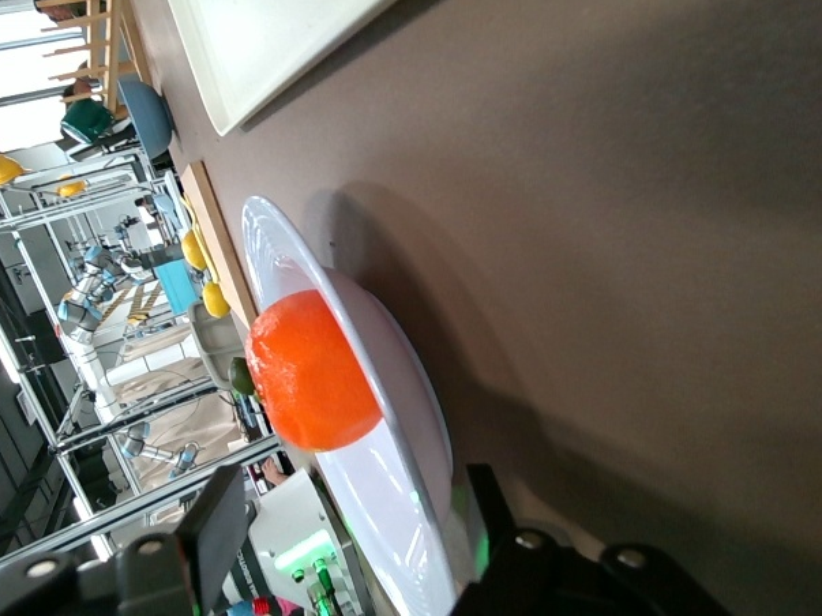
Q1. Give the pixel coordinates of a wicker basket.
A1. not found

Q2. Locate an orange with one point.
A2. (307, 371)

